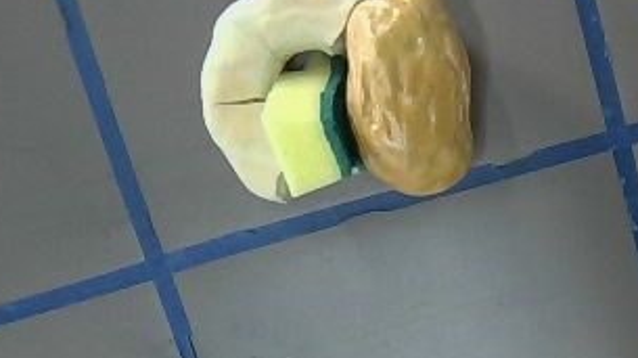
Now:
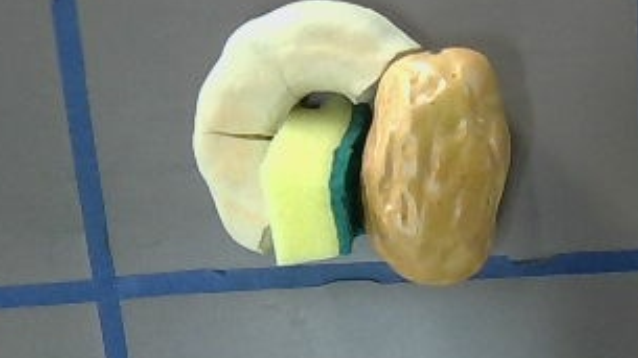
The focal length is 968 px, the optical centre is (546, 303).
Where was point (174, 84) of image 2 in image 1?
[180, 79]
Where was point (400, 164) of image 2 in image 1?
[375, 87]
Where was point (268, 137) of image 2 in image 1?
[264, 98]
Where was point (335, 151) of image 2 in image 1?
[321, 93]
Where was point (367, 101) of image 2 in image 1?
[340, 50]
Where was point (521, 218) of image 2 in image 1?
[496, 127]
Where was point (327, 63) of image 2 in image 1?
[300, 23]
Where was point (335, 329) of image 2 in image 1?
[358, 260]
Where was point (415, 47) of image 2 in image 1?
out of view
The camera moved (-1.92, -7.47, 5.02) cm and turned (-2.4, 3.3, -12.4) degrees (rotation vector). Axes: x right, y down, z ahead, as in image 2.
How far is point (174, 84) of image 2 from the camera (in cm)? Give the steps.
Match in image 1: (180, 79)
Lens distortion: small
Without the rotation = (180, 79) rotated by (2.4, -3.3, 12.4) degrees = (174, -52)
Shift in y = -52 - 84 = -136 px
Pixels from centre = -52 - 303 = -355 px
Depth = (focal length * move down - pixels from centre * move ahead) / shift = (968 * (-7.47) - (-355) * 5.02) / (-136) = (-7230.96 - (-1782.1)) / (-136) = -5448.86 / (-136) = 40.1 cm
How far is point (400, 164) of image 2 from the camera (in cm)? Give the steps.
Match in image 1: (375, 87)
Lens distortion: small
Without the rotation = (375, 87) rotated by (2.4, -3.3, 12.4) degrees = (371, 3)
Shift in y = 3 - 164 = -161 px
Pixels from centre = 3 - 303 = -300 px
Depth = (focal length * move down - pixels from centre * move ahead) / shift = (968 * (-7.47) - (-300) * 5.02) / (-161) = (-7230.96 - (-1506)) / (-161) = -5724.96 / (-161) = 35.6 cm
